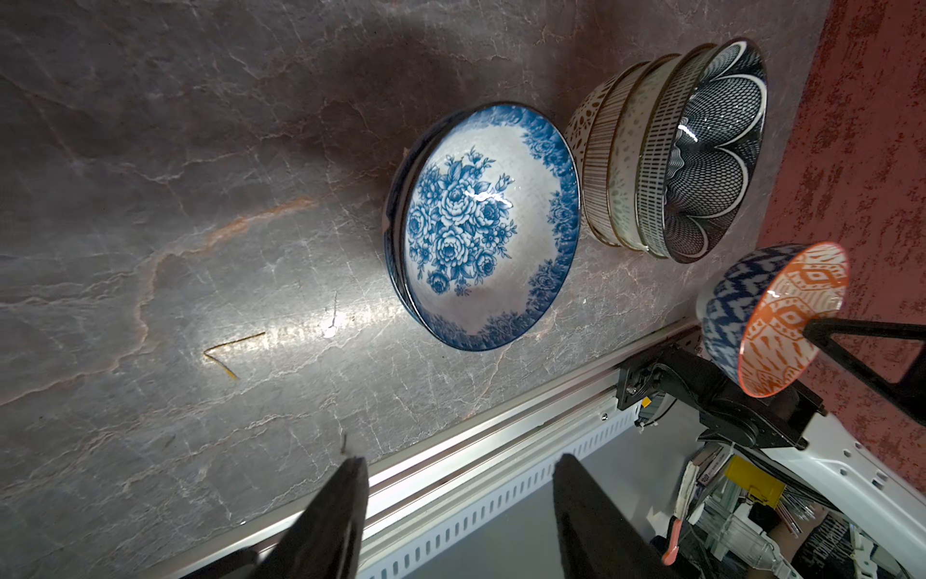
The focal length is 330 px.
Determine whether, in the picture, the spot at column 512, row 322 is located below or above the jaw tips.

above

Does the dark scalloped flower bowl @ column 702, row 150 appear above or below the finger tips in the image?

above

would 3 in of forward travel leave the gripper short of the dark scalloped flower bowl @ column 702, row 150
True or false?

true

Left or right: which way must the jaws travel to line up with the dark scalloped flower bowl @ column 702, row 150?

right

